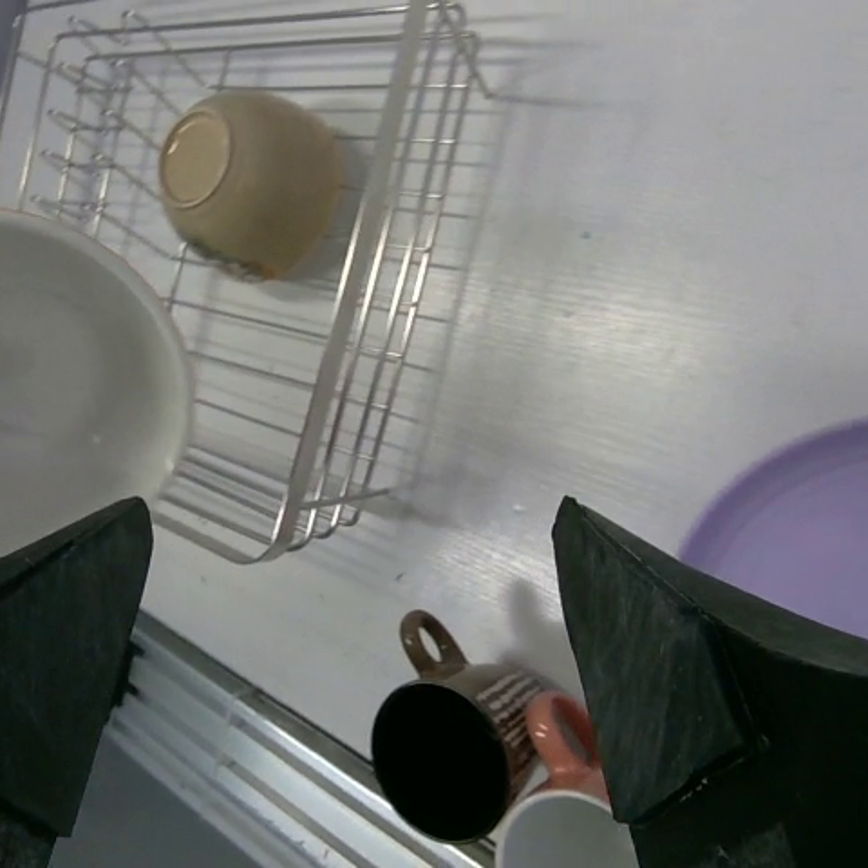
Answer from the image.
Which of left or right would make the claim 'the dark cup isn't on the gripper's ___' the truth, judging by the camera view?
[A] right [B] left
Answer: [B]
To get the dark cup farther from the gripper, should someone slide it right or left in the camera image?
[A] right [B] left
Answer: [A]
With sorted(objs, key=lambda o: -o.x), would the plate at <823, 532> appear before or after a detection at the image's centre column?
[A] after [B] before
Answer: [B]
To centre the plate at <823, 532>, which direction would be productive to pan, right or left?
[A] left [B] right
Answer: [B]
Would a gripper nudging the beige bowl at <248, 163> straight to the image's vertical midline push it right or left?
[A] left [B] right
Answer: [B]
